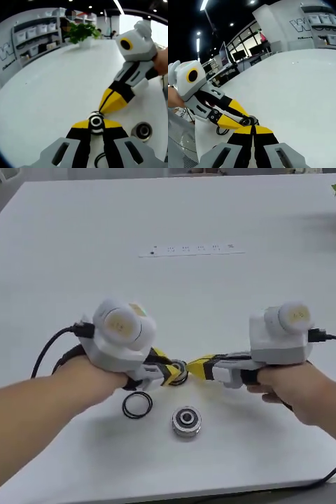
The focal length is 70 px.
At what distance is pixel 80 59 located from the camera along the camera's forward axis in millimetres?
440

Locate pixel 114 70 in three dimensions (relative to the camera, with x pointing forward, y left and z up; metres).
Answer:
(0.282, -0.123, 0.057)

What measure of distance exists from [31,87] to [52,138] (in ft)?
0.833

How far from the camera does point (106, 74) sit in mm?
265

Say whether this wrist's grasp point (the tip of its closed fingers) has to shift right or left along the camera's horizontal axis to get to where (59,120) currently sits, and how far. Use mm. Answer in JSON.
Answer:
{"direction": "left", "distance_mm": 80}

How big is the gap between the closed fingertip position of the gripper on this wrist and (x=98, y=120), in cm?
0.8

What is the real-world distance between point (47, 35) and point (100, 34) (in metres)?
2.371

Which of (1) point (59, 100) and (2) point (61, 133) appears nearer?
(2) point (61, 133)

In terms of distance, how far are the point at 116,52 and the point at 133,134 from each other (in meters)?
0.548

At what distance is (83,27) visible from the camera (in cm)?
55.3

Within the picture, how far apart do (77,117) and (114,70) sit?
0.732 feet

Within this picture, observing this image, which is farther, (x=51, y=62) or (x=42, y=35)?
(x=42, y=35)

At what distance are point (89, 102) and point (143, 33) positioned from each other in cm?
19.1

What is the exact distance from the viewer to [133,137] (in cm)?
4.5

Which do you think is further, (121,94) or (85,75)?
(85,75)

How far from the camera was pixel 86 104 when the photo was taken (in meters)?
0.175

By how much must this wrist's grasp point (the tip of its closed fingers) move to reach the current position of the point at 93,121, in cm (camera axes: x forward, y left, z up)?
(0.8, 0.5, -0.5)

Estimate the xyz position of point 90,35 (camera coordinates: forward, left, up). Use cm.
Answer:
(61.4, -4.3, 47.1)

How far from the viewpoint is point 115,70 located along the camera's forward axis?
0.280m

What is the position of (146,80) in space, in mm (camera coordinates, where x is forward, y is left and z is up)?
(83, -92, 6)

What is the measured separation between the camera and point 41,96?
22.5 centimetres

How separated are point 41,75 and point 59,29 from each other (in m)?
2.217

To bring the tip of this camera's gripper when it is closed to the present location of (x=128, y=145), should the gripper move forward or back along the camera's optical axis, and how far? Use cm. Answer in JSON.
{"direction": "back", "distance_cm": 7.1}

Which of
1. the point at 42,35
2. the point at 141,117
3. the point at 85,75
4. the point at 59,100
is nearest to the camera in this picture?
the point at 141,117

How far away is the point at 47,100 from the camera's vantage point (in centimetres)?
20.9

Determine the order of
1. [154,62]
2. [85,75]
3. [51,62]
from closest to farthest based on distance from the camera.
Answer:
1. [154,62]
2. [85,75]
3. [51,62]

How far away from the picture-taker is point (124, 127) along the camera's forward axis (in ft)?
0.364
